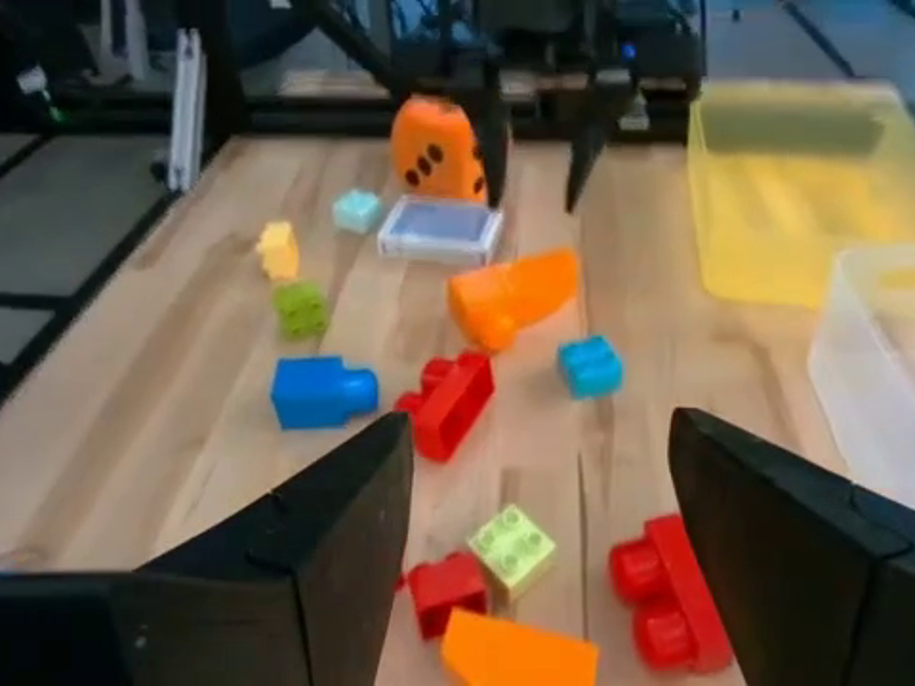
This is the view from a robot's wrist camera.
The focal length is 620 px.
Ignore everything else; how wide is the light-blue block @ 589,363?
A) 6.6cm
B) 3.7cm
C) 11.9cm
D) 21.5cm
B) 3.7cm
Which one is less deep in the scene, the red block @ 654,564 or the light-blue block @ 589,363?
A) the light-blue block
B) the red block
B) the red block
